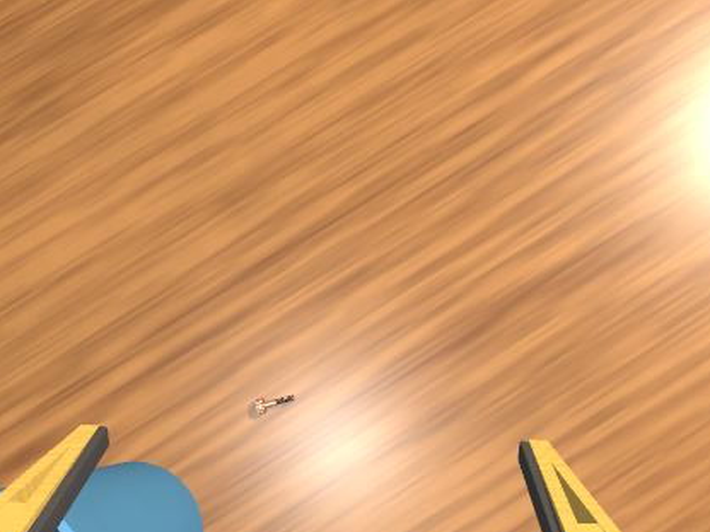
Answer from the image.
range to the bolt near x=272, y=403	30.2 centimeters
the point at x=611, y=338 observed depth	30.0 centimeters
Distance (the point at x=497, y=45, the bolt near x=272, y=403)	20.7 centimeters
the point at x=497, y=45 distance from lens	33.3 centimeters
